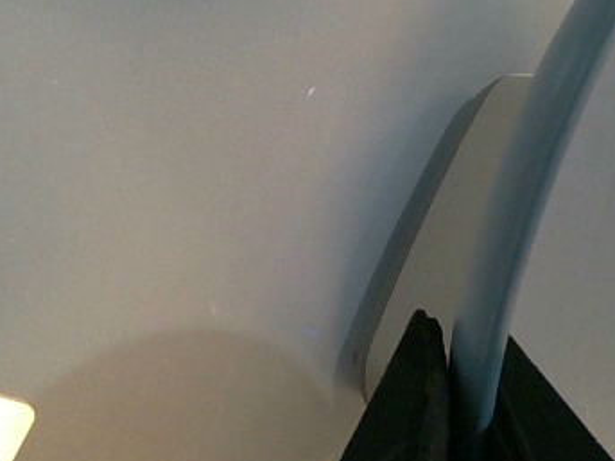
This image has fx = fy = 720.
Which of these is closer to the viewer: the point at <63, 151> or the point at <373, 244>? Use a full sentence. The nearer to the camera, of the point at <63, 151> and the point at <373, 244>, is the point at <63, 151>.
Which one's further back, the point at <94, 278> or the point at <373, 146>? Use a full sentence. Between the point at <94, 278> and the point at <373, 146>, the more distant from the lens is the point at <373, 146>.
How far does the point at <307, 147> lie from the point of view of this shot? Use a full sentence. The depth of the point at <307, 147> is 15.8 inches.
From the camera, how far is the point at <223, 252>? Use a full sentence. The depth at the point at <223, 252> is 15.0 inches.
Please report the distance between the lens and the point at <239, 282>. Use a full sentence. The estimated depth of the point at <239, 282> from the camera is 15.2 inches.
